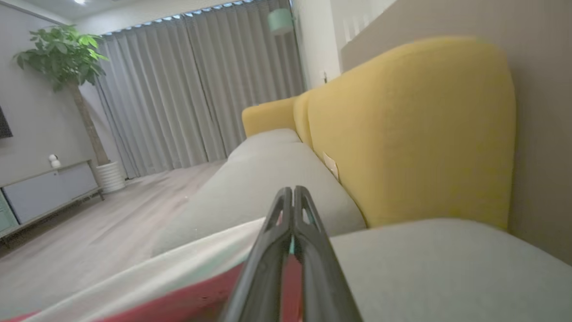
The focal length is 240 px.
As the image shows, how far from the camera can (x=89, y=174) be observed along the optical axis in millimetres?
2662

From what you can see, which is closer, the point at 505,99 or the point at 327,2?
the point at 505,99

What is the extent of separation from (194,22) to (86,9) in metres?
1.426

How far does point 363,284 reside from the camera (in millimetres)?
278

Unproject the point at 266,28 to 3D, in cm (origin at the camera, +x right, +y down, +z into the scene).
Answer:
(-28.1, -190.6, 353.7)

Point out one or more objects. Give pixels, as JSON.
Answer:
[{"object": "small pale tag", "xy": [331, 165]}]

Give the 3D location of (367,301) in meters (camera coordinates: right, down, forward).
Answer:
(0.090, 0.155, 0.251)

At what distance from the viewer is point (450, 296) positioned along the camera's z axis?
238 mm

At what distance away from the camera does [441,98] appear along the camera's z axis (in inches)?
17.69

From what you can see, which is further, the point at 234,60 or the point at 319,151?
the point at 234,60

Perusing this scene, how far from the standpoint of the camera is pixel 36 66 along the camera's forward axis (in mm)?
2580

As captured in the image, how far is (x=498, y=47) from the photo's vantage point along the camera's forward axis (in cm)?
46.0

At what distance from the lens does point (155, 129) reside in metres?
3.749

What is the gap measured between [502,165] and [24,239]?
10.309 feet

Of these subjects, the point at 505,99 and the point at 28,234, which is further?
the point at 28,234

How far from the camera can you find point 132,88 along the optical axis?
3609 mm

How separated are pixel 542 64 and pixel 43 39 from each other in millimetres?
4018

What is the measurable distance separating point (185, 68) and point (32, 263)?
2935mm
